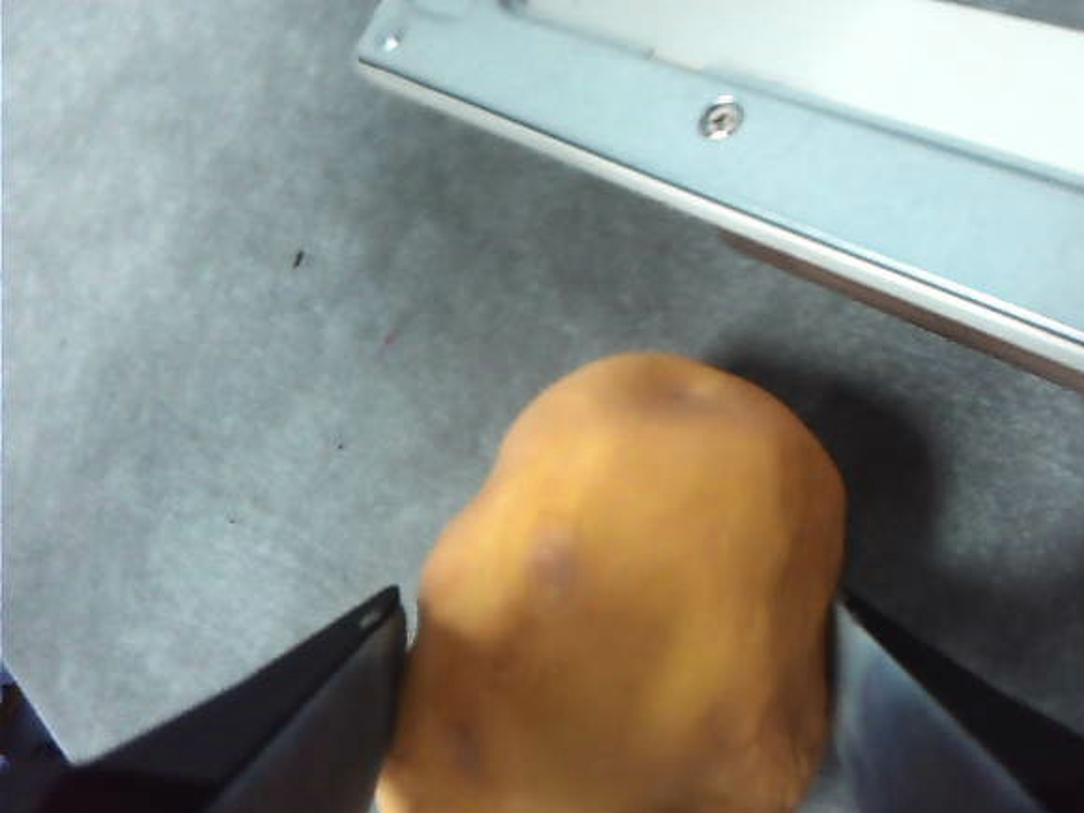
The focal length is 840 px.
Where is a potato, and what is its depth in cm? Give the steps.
Pixel: (636, 563)
Edges: (419, 615), (833, 646)
Apparent size = √((833 - 419)² + (646 - 615)²) = 415 px
Actual size ≈ 5.9 cm
Distance = focal length · actual size / apparent size = 840 · 5.9 / 415 = 11.9 cm
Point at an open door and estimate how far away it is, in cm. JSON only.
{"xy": [841, 169], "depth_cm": 11.7}
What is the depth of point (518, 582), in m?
0.110
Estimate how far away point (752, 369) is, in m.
0.162
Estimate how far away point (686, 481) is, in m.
0.112
